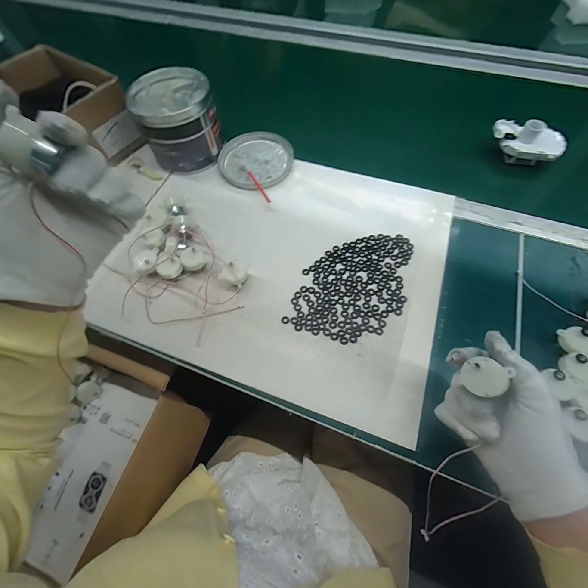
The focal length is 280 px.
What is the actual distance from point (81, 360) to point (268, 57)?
3.846ft

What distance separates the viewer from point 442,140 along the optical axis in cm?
82.8

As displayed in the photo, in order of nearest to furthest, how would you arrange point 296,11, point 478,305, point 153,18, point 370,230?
point 478,305, point 370,230, point 153,18, point 296,11

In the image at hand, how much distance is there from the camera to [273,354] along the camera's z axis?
33.9 cm

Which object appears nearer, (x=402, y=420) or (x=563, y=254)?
(x=402, y=420)

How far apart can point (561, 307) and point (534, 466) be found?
23.9cm

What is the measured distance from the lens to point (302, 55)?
1019mm

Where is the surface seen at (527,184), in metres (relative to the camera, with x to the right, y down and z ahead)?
(0.635, -0.298, 0.749)

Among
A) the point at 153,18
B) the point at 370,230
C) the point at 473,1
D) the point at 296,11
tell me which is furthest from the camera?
the point at 296,11

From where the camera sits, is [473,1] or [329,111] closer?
[473,1]

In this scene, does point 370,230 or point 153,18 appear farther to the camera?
point 153,18

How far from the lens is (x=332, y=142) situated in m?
1.199

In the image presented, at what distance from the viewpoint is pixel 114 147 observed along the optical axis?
0.478 meters

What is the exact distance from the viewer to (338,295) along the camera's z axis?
1.223ft

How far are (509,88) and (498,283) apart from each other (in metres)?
0.654

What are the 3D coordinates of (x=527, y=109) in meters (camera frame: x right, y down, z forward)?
(0.584, -0.462, 0.690)

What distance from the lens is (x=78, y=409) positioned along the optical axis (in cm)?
44.6

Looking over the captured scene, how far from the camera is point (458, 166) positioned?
2.755 feet

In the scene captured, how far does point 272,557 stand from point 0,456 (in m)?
0.259

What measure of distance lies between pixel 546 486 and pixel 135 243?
1.641 feet

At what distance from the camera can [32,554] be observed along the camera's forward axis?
37.7 cm

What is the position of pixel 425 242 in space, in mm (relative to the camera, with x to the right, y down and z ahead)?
(192, -76, 403)

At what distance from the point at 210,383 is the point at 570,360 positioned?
18.86 inches
